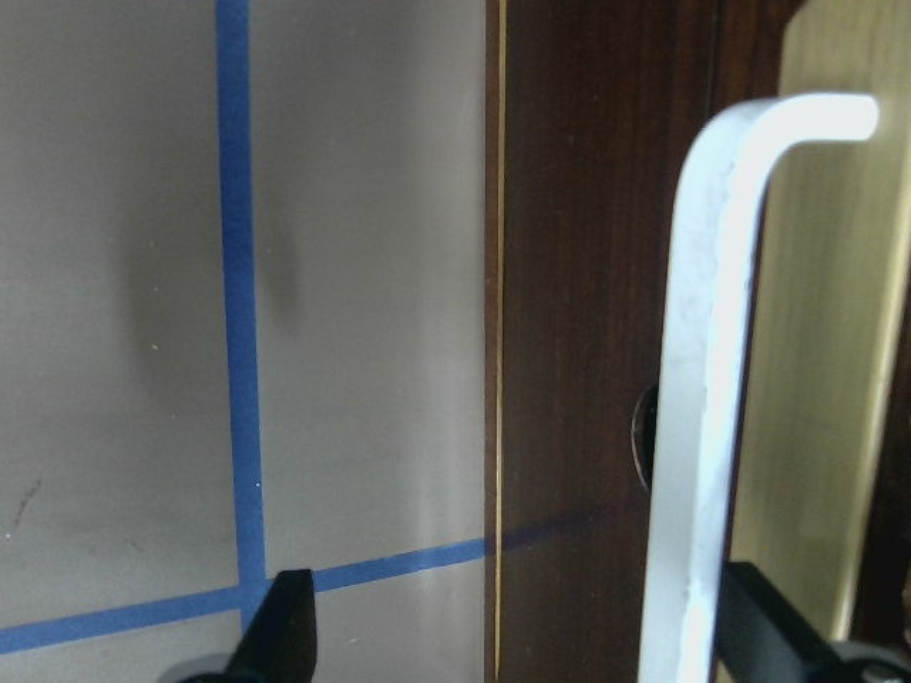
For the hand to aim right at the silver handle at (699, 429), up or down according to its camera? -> Up.
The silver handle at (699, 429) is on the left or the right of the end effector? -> Right.
